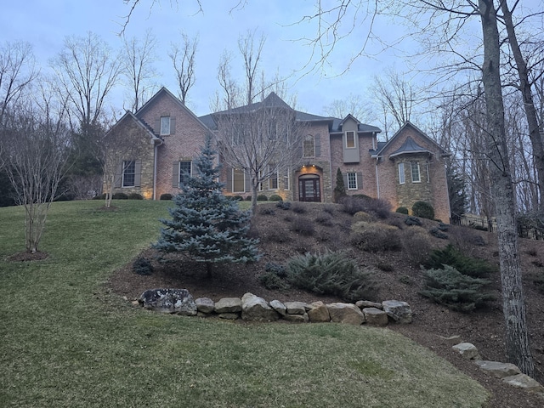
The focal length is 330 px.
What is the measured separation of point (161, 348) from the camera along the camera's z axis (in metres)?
3.89

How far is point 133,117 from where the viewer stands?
20.7 metres

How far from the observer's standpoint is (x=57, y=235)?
30.5 feet

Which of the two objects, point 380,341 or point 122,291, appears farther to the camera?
point 122,291

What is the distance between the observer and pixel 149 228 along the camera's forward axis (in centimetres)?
1059

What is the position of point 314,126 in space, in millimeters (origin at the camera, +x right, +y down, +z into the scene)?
(2855, -5277, 22719)

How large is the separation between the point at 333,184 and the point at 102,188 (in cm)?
1438

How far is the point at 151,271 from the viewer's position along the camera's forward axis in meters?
7.02

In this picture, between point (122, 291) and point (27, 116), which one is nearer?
point (122, 291)

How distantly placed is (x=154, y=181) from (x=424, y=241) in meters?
15.9

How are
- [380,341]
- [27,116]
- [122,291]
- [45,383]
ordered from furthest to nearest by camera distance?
[27,116] → [122,291] → [380,341] → [45,383]

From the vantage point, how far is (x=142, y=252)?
8.15 metres

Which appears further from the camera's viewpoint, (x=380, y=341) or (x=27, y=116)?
(x=27, y=116)

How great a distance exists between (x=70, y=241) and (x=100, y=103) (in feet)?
71.9

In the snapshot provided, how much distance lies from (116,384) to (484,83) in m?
6.70

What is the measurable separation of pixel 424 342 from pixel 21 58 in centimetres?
3194

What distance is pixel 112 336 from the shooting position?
13.5ft

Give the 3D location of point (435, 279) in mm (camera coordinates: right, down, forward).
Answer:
(3695, 1699, 7562)

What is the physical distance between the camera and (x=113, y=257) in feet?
25.2

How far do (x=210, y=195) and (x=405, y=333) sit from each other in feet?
15.3

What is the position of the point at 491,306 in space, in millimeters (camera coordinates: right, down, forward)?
(4773, 2225, 7273)

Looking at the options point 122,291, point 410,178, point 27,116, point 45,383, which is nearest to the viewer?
point 45,383

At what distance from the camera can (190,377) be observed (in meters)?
3.34
